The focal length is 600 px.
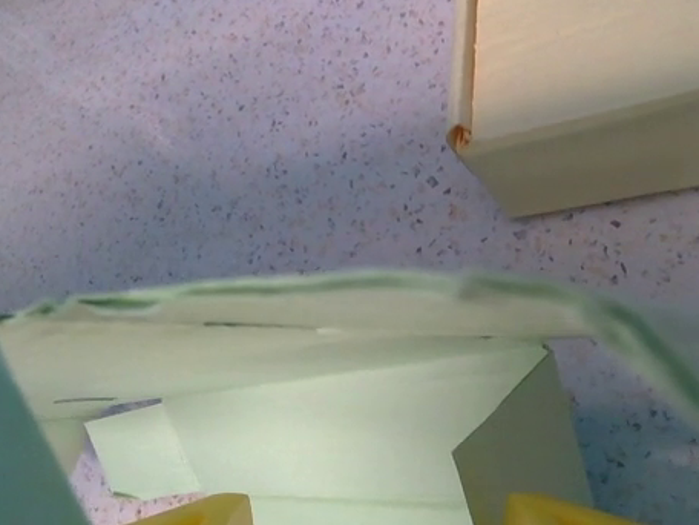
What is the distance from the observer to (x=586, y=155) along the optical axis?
0.15 meters

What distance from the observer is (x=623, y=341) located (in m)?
0.15

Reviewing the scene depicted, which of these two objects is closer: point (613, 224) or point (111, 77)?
point (613, 224)

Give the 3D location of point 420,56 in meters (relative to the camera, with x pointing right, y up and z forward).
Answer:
(0.027, 0.078, 0.233)

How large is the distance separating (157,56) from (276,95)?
11.9 cm

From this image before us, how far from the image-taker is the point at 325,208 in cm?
23.5

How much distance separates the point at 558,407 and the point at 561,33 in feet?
0.30

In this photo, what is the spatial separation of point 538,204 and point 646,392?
0.194 feet

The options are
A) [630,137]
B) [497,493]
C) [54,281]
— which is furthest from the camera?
[54,281]

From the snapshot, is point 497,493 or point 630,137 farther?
point 630,137

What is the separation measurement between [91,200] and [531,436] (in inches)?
11.77

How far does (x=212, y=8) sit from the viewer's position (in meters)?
0.34

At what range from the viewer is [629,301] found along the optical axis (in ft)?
0.51

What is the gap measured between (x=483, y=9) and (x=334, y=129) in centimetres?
9.1

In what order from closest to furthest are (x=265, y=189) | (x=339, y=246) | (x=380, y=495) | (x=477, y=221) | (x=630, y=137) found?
(x=630, y=137) → (x=380, y=495) → (x=477, y=221) → (x=339, y=246) → (x=265, y=189)

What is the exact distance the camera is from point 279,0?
30.1 centimetres

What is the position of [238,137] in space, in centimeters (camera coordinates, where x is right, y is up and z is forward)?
(-5.1, 5.8, 28.4)

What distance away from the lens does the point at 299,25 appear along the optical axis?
0.936 ft

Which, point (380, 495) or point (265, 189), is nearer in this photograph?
point (380, 495)

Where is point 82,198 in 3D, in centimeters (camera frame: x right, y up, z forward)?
(-15.4, 3.6, 35.3)

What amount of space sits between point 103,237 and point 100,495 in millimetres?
135

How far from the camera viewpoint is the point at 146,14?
0.38 meters

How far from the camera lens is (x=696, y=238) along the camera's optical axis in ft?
0.50
